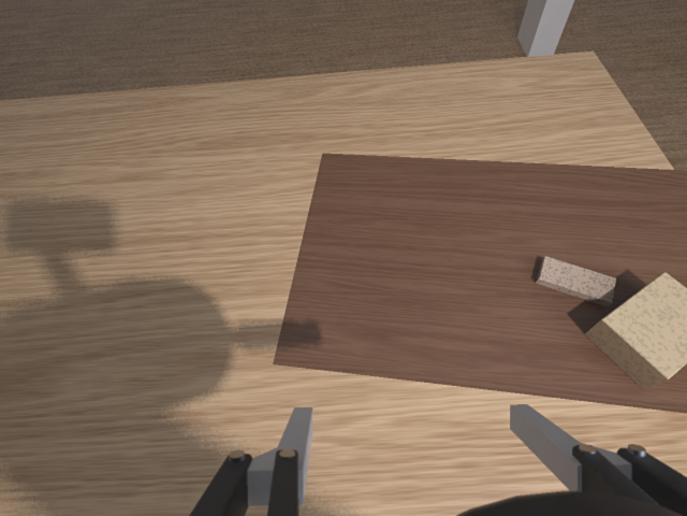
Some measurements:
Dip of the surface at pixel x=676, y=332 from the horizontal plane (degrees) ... 0
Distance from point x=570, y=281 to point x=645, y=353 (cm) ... 9
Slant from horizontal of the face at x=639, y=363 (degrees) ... 90
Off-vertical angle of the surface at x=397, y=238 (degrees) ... 90
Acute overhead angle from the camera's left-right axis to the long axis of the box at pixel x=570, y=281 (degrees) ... 26
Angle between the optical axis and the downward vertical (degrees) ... 33
